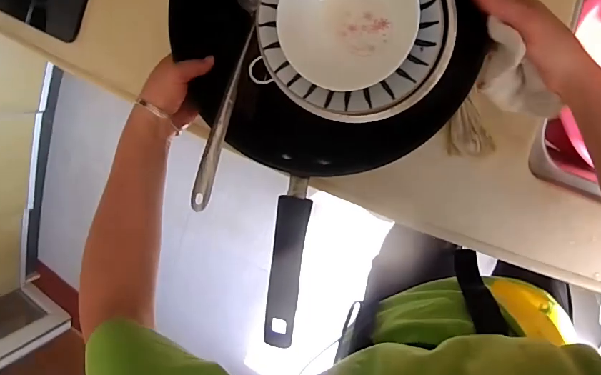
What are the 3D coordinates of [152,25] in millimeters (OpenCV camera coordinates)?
(-200, -209, 535)

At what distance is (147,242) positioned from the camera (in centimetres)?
38.8

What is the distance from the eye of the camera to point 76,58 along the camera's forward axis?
1.850 feet

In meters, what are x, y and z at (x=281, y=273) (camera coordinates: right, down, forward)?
(-0.019, 0.087, 0.442)

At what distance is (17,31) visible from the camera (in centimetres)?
57.4

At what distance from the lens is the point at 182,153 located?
4.700ft

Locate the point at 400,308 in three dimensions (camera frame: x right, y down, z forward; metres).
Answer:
(0.114, 0.144, 0.493)

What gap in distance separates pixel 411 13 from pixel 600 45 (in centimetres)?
43.1

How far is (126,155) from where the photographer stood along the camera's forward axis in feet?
1.290

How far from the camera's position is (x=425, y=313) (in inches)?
18.29

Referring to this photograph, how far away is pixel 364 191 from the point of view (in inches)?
19.22

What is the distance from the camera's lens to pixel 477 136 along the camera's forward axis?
442mm

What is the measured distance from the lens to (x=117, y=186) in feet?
1.254

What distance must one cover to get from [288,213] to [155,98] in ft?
0.567
